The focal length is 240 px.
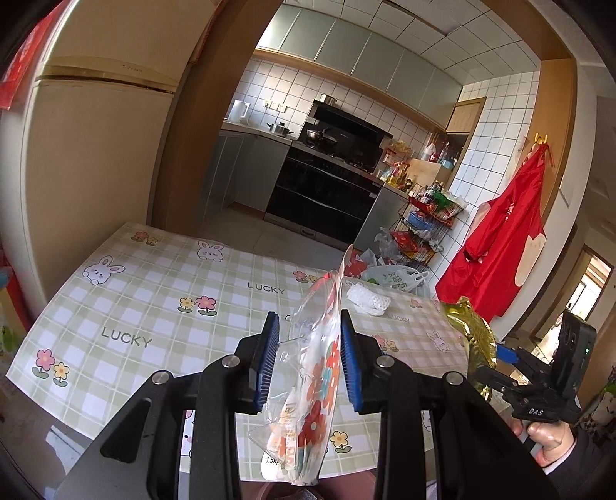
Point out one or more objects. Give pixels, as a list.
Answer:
- clear flower-printed bag [315, 377]

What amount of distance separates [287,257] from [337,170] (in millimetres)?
914

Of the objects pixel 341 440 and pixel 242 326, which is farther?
pixel 242 326

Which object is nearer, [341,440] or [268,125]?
[341,440]

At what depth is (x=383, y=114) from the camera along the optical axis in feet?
7.317

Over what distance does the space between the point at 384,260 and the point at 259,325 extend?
5.119ft

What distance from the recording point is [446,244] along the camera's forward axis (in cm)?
157.6

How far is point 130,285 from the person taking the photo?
0.374 m

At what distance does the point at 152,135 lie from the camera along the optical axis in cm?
51.7

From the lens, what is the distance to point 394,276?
1506 millimetres

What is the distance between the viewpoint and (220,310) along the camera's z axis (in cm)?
43.8

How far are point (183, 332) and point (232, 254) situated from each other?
0.308 meters

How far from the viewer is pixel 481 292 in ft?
2.728

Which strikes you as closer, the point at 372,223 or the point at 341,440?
the point at 341,440

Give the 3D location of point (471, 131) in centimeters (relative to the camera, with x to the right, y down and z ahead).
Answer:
(145.5, -110.1, 150.2)

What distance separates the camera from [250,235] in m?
1.855

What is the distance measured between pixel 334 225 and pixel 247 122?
149.7cm

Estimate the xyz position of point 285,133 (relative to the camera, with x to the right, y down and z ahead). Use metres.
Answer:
(-0.223, -1.292, 2.266)
